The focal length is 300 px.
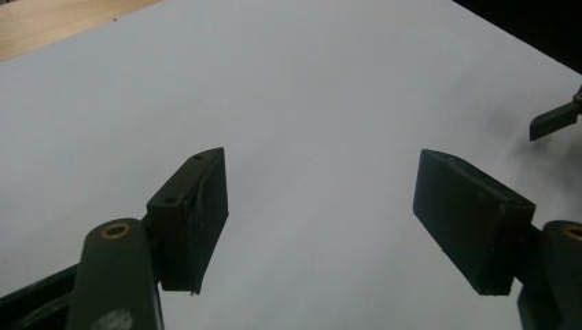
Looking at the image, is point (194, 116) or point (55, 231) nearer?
point (55, 231)

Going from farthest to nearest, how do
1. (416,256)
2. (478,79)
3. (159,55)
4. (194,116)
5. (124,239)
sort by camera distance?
(478,79) > (159,55) > (194,116) > (416,256) > (124,239)

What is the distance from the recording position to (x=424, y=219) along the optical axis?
3.95 inches

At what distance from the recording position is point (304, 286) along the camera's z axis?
19.9cm

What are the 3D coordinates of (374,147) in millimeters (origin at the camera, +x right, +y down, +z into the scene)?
(75, -16, 271)

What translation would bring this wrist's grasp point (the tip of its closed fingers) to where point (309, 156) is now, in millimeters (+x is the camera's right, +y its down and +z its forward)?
(6, -10, 141)

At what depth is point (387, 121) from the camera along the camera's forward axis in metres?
0.290

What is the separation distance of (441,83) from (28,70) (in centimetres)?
39.9

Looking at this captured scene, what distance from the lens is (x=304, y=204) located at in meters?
0.229

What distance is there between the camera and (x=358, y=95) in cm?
30.1

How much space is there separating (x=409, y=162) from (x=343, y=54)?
0.143m

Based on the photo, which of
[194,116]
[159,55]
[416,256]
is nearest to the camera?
[416,256]

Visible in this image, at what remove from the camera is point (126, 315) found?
0.046m

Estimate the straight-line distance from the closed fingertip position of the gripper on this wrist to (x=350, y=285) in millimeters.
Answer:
127

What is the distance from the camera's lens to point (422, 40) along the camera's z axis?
0.369 meters

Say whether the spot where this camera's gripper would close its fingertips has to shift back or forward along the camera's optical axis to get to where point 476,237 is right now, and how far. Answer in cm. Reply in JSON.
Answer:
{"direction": "back", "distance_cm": 3.5}

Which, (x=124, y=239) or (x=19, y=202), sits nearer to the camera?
(x=124, y=239)

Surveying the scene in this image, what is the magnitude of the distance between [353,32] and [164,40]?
21.1 centimetres

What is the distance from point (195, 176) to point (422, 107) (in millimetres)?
287

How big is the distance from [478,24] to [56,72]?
0.500 metres

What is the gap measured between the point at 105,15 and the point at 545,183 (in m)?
0.489

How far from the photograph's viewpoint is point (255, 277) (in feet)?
0.644

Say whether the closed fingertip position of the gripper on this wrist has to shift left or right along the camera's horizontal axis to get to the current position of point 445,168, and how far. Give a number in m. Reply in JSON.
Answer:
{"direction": "right", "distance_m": 0.036}

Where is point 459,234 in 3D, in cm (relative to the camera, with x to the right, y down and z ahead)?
(4.7, 1.9, 8.3)

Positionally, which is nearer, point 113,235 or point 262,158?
point 113,235

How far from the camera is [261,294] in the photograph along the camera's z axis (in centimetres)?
19.2

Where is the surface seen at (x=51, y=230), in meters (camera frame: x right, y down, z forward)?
(-0.155, 0.042, 0.190)
